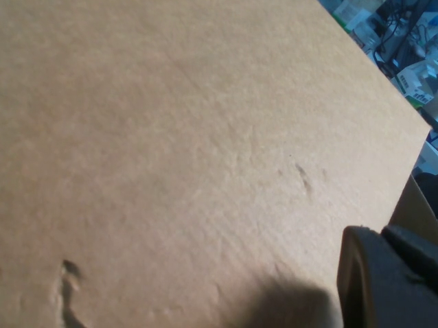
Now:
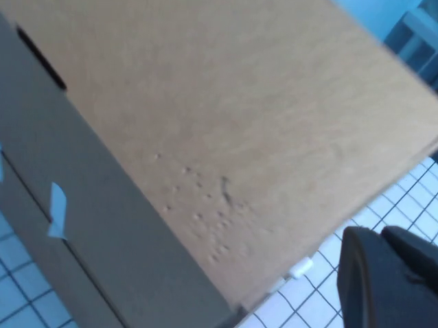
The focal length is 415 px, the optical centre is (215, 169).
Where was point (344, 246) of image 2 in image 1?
on the gripper
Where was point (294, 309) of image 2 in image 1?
out of view
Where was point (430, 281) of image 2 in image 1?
on the gripper
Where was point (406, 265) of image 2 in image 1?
on the gripper
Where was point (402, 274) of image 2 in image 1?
on the gripper
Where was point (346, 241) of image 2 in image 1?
on the gripper
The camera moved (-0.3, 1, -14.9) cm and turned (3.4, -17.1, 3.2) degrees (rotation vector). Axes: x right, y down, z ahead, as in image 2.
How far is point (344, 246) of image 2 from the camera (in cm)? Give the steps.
Match in image 1: it moves with the camera, so can't triangulate
Estimated depth ≈ 11.4 cm
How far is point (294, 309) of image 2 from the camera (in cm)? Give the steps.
Match in image 1: out of view, so can't triangulate
Estimated depth ≈ 51.2 cm
